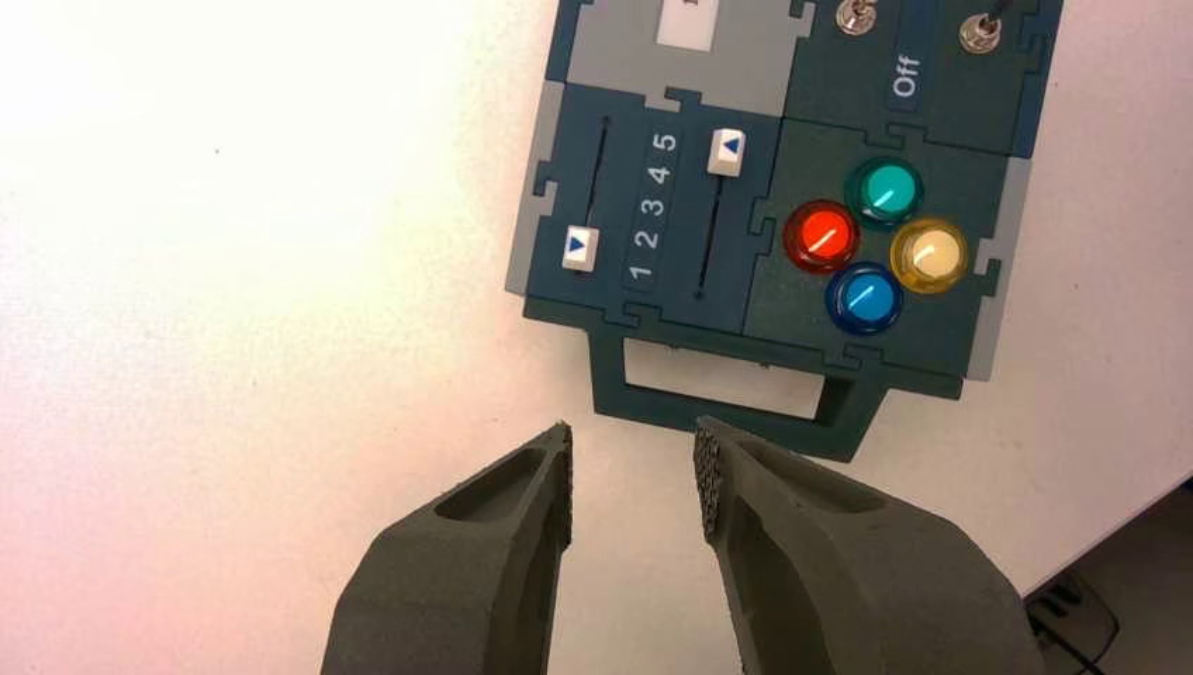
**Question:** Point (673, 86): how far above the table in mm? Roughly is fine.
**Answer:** 87 mm

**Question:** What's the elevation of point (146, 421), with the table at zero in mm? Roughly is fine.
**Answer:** 0 mm

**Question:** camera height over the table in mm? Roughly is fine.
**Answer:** 370 mm

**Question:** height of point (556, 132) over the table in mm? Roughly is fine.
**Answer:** 88 mm

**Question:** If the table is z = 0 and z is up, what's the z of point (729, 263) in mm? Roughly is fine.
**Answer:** 88 mm

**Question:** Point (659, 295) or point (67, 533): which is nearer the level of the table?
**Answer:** Point (67, 533)

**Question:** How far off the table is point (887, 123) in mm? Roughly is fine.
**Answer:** 88 mm

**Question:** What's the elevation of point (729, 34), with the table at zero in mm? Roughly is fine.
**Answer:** 87 mm

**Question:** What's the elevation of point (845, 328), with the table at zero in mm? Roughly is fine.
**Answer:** 91 mm

